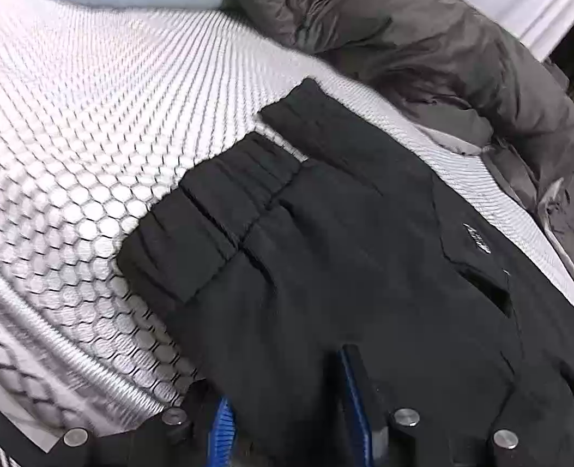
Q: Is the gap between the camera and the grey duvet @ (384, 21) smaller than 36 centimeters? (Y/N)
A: N
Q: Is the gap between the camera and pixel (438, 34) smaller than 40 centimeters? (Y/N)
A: N
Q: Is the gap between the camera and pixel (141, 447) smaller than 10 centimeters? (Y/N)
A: Y
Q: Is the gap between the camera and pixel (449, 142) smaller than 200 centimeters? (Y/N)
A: Y
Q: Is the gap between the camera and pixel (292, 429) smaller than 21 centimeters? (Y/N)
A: Y
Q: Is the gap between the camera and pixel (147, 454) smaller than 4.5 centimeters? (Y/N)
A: N
